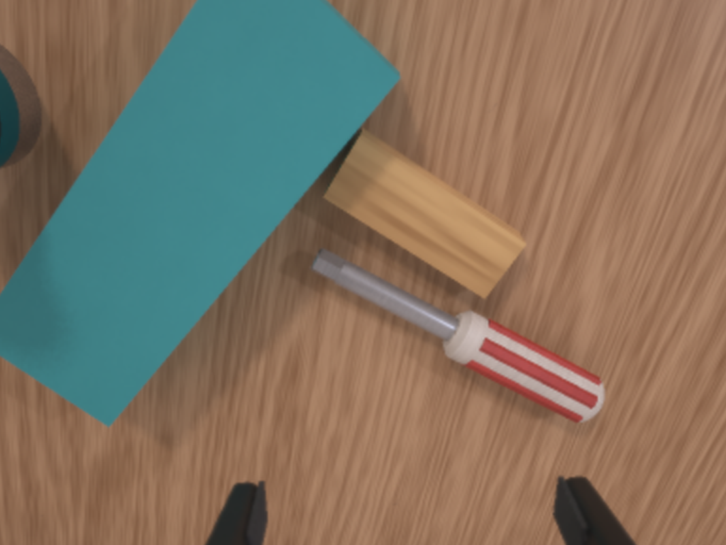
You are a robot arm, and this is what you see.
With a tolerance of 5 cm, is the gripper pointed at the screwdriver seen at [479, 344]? yes
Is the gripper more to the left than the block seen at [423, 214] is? yes
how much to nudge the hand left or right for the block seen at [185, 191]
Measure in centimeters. 6.6 cm to the left.
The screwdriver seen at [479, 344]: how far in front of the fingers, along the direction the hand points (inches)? Approx. 4.0 in.
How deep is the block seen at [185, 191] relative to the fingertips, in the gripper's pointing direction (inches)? That'd be 3.5 in.
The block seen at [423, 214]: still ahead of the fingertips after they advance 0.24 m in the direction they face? no
